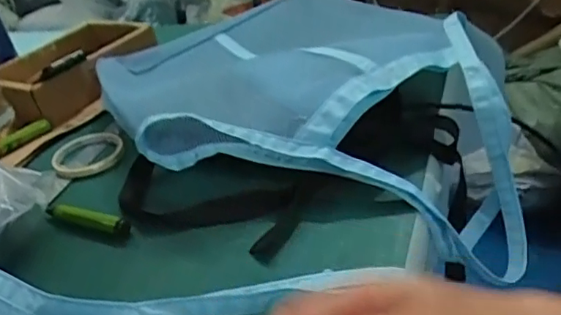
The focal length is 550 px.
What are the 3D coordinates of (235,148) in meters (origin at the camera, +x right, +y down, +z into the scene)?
(-0.046, -0.009, 0.570)

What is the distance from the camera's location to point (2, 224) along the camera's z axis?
1.681ft

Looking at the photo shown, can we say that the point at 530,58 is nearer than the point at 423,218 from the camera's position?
No

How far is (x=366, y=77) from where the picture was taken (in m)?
0.583

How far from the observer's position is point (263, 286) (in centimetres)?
46.6

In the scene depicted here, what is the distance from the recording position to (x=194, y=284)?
0.513 metres

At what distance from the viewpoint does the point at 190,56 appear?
0.852m

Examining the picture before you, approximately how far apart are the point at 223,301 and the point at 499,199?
0.336 meters

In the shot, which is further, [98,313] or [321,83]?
[321,83]

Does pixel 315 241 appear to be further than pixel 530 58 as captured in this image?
No

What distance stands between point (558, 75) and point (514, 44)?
21.3 cm

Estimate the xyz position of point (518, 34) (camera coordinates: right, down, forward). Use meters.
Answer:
(0.653, -0.338, 1.514)

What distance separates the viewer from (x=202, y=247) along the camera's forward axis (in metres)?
0.539

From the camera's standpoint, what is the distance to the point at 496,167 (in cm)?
58.8

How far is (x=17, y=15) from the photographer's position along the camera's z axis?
7.476ft

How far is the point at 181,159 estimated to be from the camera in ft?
1.910

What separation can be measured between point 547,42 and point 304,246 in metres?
1.186

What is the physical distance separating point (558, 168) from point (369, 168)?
1.007 m

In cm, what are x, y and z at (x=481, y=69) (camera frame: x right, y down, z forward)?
(20.9, -9.1, 57.5)

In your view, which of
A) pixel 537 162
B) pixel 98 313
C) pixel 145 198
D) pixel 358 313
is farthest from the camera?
pixel 537 162

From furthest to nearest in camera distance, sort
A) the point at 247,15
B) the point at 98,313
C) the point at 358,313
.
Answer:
the point at 247,15
the point at 98,313
the point at 358,313

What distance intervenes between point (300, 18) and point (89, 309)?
0.630 metres

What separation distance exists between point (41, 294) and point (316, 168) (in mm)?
273
